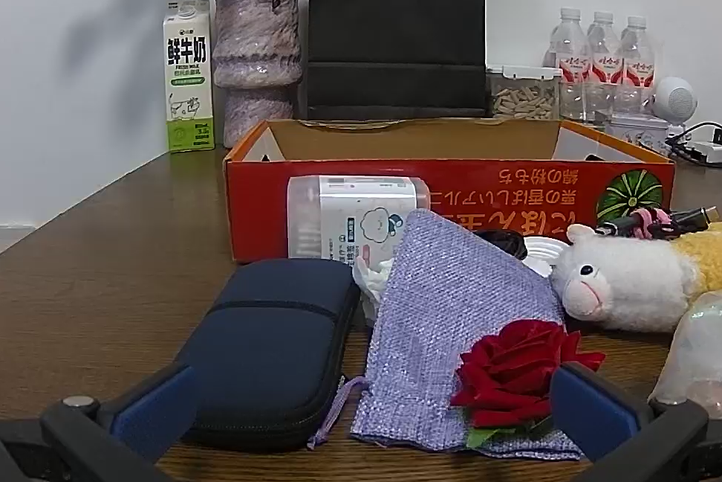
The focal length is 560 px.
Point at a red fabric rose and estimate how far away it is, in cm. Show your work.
Position in the image: (518, 373)
Edge pixels: (469, 420), (564, 327)
Size in pixels = sqrt((564 - 469)**2 + (420 - 327)**2) = 133 px
True size ~ 4.9 cm
Distance = focal length * true size / size in pixels = 560 * 4.9 / 133 = 20.6 cm
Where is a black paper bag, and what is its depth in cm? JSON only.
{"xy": [397, 23], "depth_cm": 75.4}
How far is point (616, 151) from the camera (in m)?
0.469
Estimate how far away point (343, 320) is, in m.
0.258
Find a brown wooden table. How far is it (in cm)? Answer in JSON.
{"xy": [83, 268], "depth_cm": 36.9}
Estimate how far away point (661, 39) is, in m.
0.850
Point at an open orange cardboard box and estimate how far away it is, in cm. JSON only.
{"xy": [454, 179], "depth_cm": 36.6}
